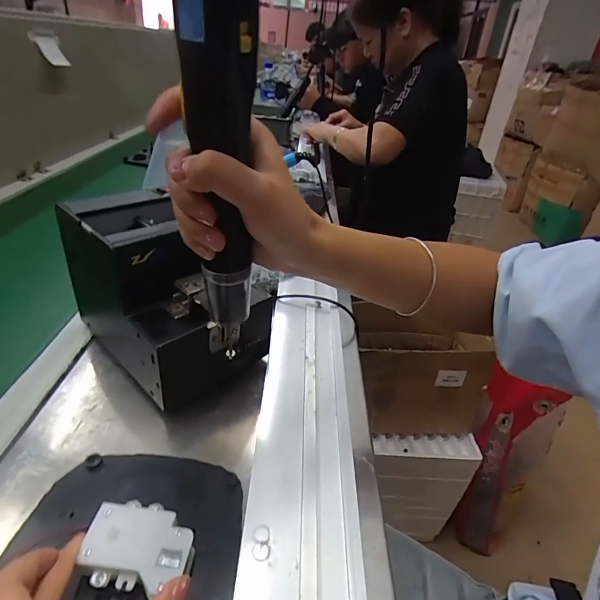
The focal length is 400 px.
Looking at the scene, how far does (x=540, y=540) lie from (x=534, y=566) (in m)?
0.06

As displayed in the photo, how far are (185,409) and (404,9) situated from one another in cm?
105.9

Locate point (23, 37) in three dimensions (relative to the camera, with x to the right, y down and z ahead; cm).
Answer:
(-57.6, -54.6, 83.3)

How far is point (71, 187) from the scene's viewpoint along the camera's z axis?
29.88 inches

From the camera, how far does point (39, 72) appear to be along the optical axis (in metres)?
0.88

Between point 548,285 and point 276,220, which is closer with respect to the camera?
point 276,220

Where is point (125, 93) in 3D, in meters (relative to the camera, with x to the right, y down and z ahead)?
(-0.501, -0.594, 1.149)

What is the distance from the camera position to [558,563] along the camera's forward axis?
0.98 metres

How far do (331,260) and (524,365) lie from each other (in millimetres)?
169

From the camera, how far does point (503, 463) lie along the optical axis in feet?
3.05

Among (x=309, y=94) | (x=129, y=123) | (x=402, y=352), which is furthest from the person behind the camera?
(x=309, y=94)

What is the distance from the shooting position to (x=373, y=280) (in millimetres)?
309

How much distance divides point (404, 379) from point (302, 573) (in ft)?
1.98

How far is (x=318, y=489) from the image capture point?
28.3 centimetres

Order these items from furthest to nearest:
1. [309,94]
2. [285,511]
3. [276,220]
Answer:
[309,94], [285,511], [276,220]

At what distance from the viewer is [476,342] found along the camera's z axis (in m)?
0.76

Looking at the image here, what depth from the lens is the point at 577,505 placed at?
101.3 centimetres

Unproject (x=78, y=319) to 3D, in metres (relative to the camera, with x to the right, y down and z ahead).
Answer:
(-0.254, 0.022, 0.459)

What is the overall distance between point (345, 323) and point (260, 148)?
29.8 centimetres

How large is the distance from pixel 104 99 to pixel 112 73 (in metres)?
0.11

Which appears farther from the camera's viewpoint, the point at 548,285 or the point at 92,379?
the point at 92,379

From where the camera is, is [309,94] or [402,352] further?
[309,94]

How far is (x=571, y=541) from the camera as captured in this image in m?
0.99
